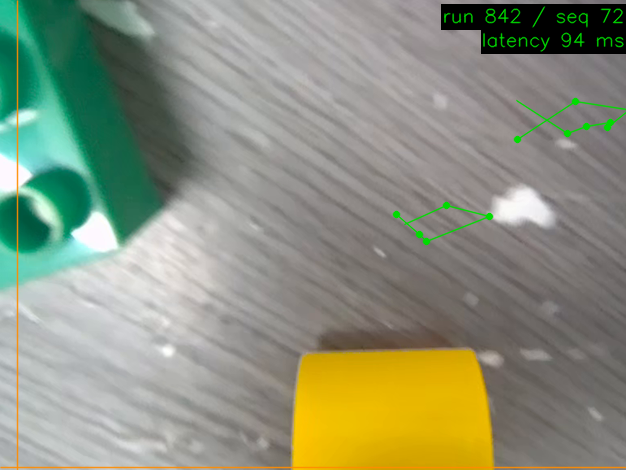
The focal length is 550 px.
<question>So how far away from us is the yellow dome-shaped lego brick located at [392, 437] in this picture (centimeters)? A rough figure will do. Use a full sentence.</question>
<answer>In this image, the depth of the yellow dome-shaped lego brick located at [392, 437] is roughly 8 centimeters.</answer>
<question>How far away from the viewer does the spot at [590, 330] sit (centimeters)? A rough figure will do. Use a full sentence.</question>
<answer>The range from the camera to the spot at [590, 330] is 10 centimeters.</answer>
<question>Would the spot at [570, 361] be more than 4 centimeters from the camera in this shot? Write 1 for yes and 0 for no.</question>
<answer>1</answer>
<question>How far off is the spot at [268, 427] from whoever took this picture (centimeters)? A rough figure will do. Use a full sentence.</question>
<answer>The distance between the lens and the spot at [268, 427] is 11 centimeters.</answer>
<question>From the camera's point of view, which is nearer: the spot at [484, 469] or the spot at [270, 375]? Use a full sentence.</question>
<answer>Of the spot at [484, 469] and the spot at [270, 375], the one in front from the camera's view is the spot at [484, 469].</answer>
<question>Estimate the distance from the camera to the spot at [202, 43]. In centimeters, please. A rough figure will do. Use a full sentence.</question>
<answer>The spot at [202, 43] has a depth from the camera of 9 centimeters.</answer>
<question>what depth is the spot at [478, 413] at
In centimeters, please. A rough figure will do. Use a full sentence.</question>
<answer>The camera is separated from the spot at [478, 413] by 8 centimeters.</answer>
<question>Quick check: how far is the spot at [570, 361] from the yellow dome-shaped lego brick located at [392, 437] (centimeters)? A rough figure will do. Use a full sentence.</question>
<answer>distance from the spot at [570, 361] to the yellow dome-shaped lego brick located at [392, 437] is roughly 4 centimeters</answer>
